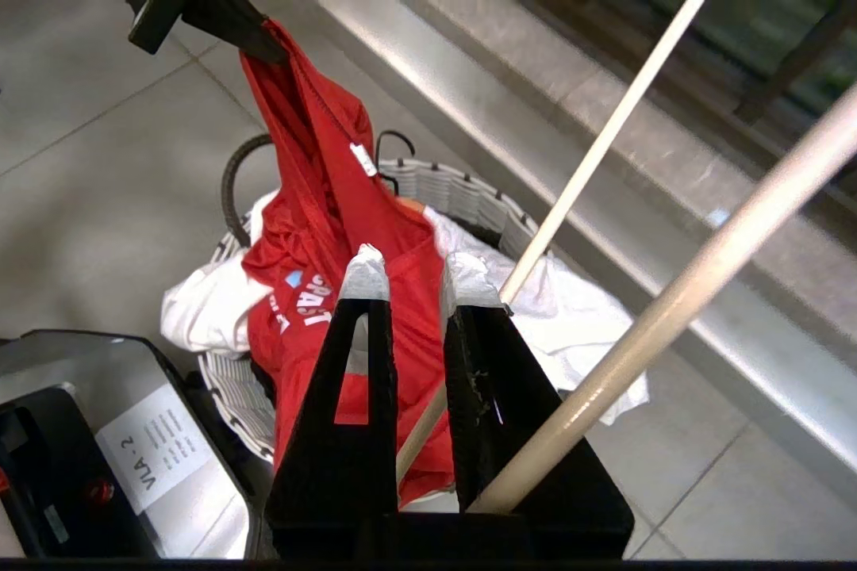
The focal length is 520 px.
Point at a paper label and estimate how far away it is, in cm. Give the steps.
Position in the image: (151, 442)
Edges: (115, 474), (192, 420)
Span in pixels = sqrt((192 - 115)**2 + (474 - 420)**2) = 94 px
Actual span ~ 9.7 cm
Depth = focal length * actual span / span in pixels = 520 * 9.7 / 94 = 53.7 cm
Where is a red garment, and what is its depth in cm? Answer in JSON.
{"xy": [321, 109], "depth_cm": 36.0}
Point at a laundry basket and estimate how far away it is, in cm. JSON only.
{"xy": [430, 183], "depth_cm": 59.2}
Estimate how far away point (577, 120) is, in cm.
67.3
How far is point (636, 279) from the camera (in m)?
0.791
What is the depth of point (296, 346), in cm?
46.5
